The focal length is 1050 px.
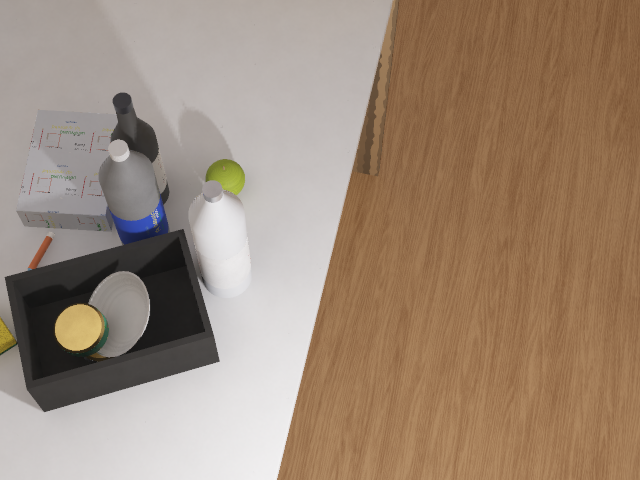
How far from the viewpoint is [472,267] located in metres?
2.69

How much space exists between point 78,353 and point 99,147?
1.311 feet

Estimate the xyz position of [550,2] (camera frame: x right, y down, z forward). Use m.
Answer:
(0.674, -0.695, 3.076)

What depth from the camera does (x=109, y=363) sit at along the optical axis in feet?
5.41

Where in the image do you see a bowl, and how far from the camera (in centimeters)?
[122, 311], 175.4 centimeters

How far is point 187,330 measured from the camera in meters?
1.80

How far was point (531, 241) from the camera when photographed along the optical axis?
2729 millimetres

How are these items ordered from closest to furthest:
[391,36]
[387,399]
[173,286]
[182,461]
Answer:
[182,461], [173,286], [391,36], [387,399]

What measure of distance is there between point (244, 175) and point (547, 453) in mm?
1087

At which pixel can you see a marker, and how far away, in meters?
(41, 251), 1.854 meters

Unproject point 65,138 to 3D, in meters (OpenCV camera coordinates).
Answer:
(-0.460, -0.183, 1.900)

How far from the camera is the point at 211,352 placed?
5.677 feet

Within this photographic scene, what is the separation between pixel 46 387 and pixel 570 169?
5.469 ft

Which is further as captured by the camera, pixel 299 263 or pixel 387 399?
pixel 387 399

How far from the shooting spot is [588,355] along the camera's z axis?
2591 millimetres

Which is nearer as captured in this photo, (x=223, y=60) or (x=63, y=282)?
(x=63, y=282)

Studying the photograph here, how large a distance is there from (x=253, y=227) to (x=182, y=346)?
310 mm

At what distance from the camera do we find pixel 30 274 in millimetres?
1716

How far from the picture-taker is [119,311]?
175.8 centimetres
